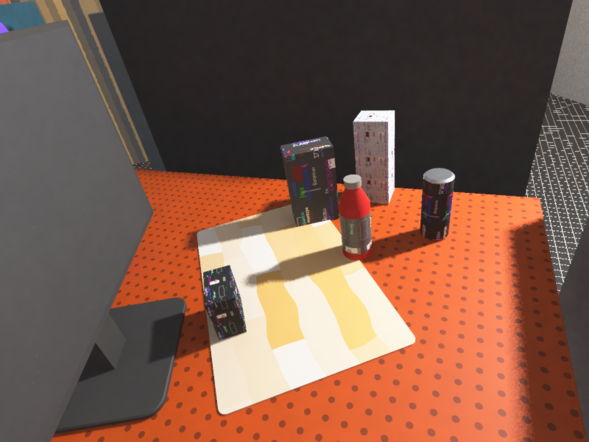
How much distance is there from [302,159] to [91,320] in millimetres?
450

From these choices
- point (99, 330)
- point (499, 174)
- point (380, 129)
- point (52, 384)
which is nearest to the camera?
point (52, 384)

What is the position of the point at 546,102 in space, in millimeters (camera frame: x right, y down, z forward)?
(594, -278, 845)

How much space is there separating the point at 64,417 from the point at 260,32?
3.225 ft

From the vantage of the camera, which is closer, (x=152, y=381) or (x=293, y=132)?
(x=152, y=381)

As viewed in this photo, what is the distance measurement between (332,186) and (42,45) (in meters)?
0.530

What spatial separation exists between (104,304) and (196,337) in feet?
0.490

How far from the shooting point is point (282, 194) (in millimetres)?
937

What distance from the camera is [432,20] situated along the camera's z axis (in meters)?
0.840

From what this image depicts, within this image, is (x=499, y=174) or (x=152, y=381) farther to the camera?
(x=499, y=174)

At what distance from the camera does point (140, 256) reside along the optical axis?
2.636ft

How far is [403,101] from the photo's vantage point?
0.970 m

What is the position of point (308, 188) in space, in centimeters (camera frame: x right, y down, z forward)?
(2.9, -6.9, 75.1)

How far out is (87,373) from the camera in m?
0.555

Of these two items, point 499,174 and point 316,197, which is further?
point 499,174

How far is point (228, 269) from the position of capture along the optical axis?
591mm

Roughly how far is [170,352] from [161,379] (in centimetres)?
4.5

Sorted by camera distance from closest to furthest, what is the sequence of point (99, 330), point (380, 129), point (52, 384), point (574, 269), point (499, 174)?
point (52, 384) < point (99, 330) < point (380, 129) < point (574, 269) < point (499, 174)

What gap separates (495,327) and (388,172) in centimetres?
37.4

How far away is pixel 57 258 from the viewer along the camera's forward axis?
1.484 ft

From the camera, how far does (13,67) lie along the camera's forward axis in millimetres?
434

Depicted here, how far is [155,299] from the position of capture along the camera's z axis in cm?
68.2

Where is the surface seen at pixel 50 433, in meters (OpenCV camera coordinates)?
(-0.268, 0.234, 0.395)
